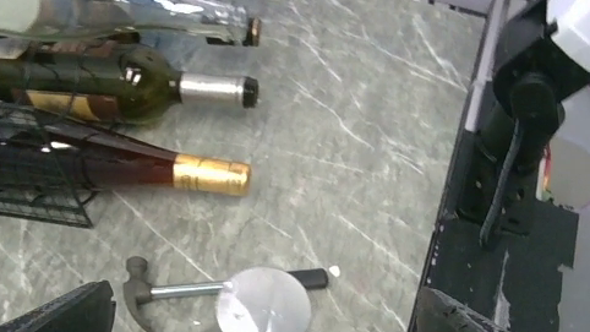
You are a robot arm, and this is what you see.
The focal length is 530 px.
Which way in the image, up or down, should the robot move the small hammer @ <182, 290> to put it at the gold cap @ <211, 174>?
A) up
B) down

A

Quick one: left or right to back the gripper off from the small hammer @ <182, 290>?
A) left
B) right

B

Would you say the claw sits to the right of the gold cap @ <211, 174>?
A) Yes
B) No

A

